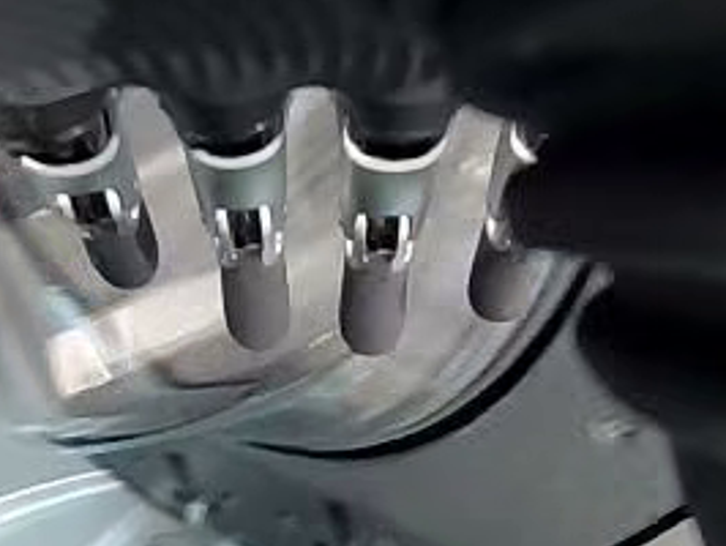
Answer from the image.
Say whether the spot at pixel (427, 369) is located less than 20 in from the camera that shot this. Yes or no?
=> Yes
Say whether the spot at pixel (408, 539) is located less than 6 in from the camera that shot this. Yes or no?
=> No
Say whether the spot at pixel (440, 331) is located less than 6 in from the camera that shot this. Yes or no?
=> No
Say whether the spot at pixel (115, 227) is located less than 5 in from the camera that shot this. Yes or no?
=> No
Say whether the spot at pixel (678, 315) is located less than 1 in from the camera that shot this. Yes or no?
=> No
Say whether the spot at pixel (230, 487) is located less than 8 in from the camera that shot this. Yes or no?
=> No
